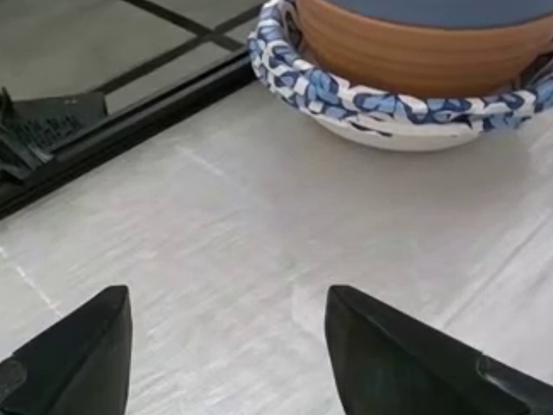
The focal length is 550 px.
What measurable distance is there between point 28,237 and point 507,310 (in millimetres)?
258

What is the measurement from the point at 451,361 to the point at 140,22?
2021 mm

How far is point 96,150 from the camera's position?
13.60 inches

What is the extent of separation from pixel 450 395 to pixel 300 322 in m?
0.209

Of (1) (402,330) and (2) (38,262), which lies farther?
(2) (38,262)

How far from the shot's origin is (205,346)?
0.263 metres

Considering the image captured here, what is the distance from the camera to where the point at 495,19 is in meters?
0.268

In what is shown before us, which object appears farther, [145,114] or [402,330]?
[145,114]

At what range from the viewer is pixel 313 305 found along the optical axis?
0.284 m

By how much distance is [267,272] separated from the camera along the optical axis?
0.296 m

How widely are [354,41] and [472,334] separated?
0.151 meters

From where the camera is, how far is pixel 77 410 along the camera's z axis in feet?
0.218

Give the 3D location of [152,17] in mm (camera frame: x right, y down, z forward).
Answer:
(-450, -685, 1945)

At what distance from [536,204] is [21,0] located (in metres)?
2.273

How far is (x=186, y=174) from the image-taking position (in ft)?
1.157

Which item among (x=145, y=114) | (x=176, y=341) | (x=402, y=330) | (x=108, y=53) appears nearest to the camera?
(x=402, y=330)

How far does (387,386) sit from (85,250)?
0.828ft

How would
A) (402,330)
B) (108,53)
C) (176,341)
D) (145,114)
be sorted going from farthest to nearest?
(108,53) → (145,114) → (176,341) → (402,330)

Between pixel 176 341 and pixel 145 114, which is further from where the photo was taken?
pixel 145 114

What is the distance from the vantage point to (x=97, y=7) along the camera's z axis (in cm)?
202.7

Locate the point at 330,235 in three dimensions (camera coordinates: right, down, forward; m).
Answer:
(0.028, 0.016, 0.316)

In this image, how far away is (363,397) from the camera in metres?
0.092

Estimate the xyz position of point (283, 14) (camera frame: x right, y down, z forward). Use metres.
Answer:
(0.003, -0.114, 0.331)
